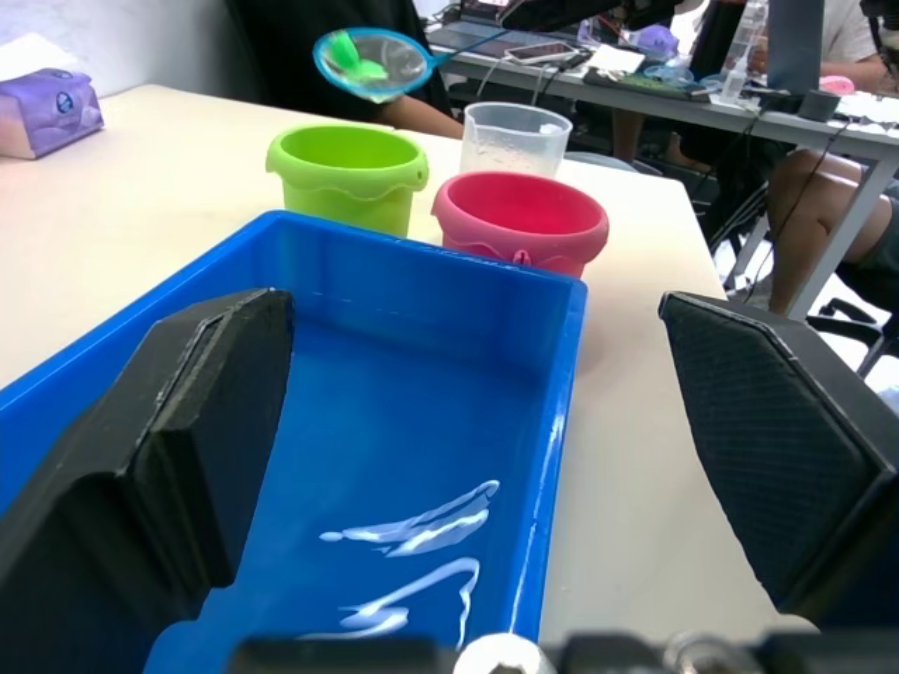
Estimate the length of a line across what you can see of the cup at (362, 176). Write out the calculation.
True span ≈ 10.3 cm
Edges: (269, 153), (419, 190)
Apparent span = √((419 − 269)² + (190 − 153)²) = 154 px
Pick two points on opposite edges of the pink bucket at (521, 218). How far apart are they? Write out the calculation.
True span ≈ 10.6 cm
Edges: (436, 199), (607, 238)
Apparent span = √((607 − 436)² + (238 − 199)²) = 175 px
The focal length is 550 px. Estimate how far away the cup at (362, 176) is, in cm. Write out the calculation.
Distance from the camera = focal length × true span / apparent span = 550 × 10.3 / 154 = 36.8 cm
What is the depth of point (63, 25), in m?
0.65
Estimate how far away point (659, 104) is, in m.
1.09
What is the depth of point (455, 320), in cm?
31.9
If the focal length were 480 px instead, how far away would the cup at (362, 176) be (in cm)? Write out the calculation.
Distance from the camera = focal length × true span / apparent span = 480 × 10.3 / 154 = 32.1 cm
